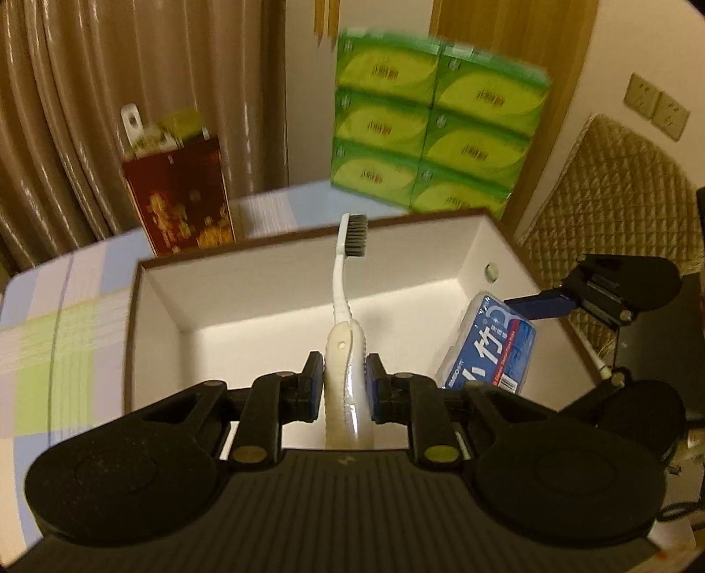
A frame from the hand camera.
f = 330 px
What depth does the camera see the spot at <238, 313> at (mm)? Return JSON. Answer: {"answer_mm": 330}
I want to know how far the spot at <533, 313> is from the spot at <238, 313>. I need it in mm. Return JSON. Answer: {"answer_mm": 274}
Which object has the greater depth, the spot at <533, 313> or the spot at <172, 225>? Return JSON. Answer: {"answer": "spot at <172, 225>"}
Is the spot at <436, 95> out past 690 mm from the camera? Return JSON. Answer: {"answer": false}
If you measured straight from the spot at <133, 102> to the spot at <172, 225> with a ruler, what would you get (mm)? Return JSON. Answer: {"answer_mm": 1005}
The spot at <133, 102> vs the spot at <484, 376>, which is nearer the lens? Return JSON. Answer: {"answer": "spot at <484, 376>"}
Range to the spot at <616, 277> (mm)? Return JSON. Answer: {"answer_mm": 148}
